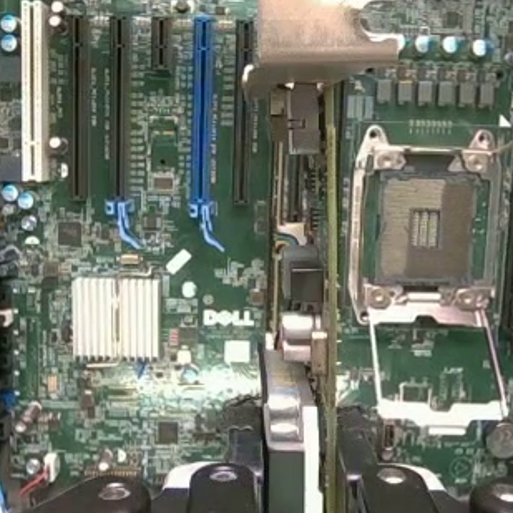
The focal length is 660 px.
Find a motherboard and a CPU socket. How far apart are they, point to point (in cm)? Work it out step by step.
Motherboard: at (118, 128), depth ≈ 32.5 cm
CPU socket: at (425, 203), depth ≈ 33.4 cm
Gap in the image plane ≈ 15.9 cm
Depth gap = 33.4 − 32.5 = 0.9 cm
Total distance = √(gap in the image plane² + depth gap²) = √(15.9² + 0.9²) = 15.9 cm
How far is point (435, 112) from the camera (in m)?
0.331
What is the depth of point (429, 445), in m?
0.353
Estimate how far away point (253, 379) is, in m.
0.346
